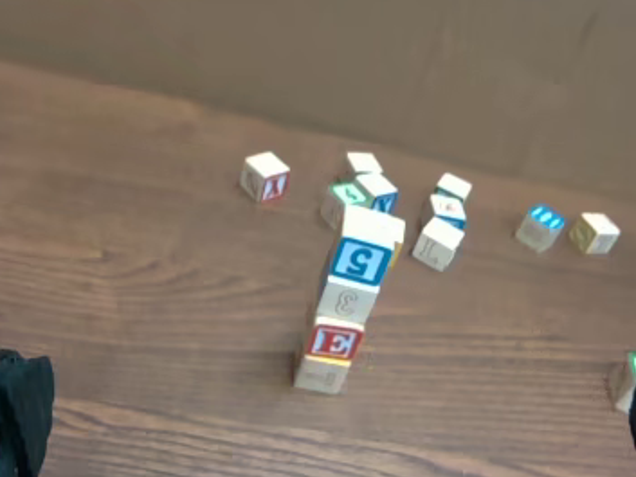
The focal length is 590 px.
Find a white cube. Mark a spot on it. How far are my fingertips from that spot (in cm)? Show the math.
Where the fingertips would meet: at (316, 386), depth ≈ 9.5 cm
White cube: at (440, 238), depth ≈ 49.5 cm
Forward = object depth − fingertip depth = 49.5 − 9.5 = 40.0 cm
Right of the fingertips ≈ 10.1 cm
Down from the fingertips ≈ 1.6 cm
Distance = √(forward² + right² + down²) = √(40.0² + 10.1² + 1.6²) = 41.3 cm
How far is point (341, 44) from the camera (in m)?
0.615
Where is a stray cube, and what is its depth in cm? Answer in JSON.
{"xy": [541, 225], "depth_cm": 55.8}
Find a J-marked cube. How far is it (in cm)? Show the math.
Pixel: (265, 175)
Edge pixels: (246, 158), (282, 194)
Span in the image = √((282 − 246)² + (194 − 158)²) = 51 px
Physical span ≈ 4.5 cm
Distance from the camera = focal length × physical span ÷ span in the image = 590 × 4.5 ÷ 51 = 52.1 cm
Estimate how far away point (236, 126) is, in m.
0.623
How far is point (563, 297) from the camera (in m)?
0.522
